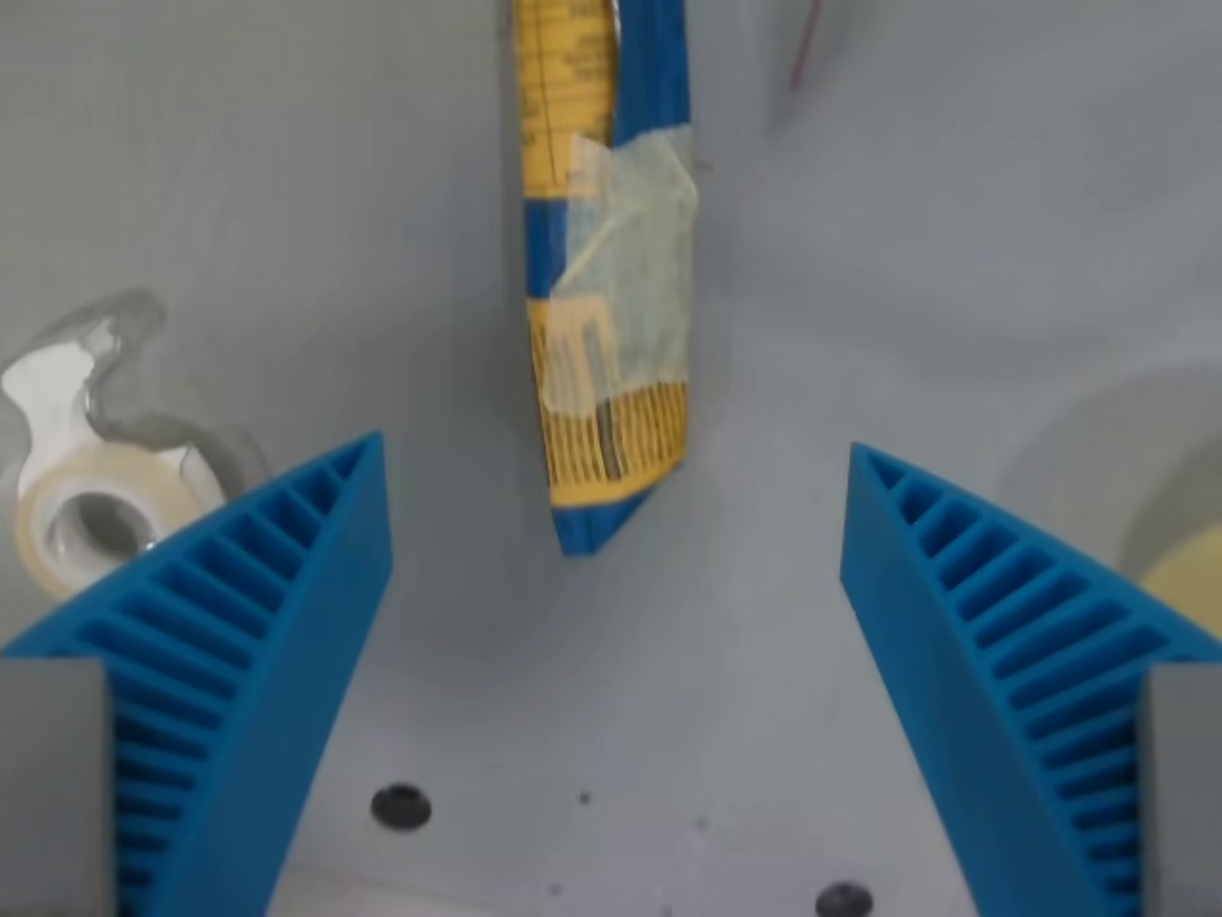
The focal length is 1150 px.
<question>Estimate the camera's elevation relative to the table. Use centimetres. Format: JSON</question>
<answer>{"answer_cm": 27.6}</answer>
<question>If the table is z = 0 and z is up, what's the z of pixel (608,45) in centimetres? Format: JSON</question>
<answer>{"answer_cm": 3.1}</answer>
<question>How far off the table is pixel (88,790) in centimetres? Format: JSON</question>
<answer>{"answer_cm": 20.9}</answer>
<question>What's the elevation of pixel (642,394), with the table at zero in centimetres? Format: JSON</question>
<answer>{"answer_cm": 2.8}</answer>
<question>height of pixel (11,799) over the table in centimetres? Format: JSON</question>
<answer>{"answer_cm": 21.0}</answer>
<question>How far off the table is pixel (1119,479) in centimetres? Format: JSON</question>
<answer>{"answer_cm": 0.0}</answer>
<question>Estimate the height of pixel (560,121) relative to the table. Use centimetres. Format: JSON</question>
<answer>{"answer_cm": 2.9}</answer>
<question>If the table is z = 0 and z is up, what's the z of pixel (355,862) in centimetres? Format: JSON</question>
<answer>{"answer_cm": 0.0}</answer>
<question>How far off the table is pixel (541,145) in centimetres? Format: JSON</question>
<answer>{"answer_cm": 2.6}</answer>
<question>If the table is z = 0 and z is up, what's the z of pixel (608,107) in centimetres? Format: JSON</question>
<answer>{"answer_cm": 3.1}</answer>
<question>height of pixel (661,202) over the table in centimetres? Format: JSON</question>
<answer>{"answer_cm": 2.6}</answer>
